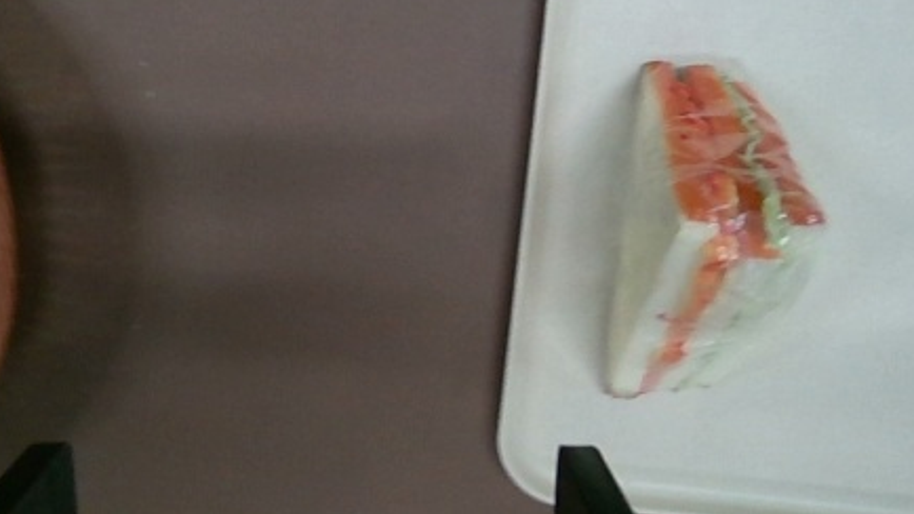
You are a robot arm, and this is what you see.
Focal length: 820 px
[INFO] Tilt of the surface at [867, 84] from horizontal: 1 degree
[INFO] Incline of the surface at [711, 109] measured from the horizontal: 67 degrees
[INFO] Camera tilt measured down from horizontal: 75 degrees
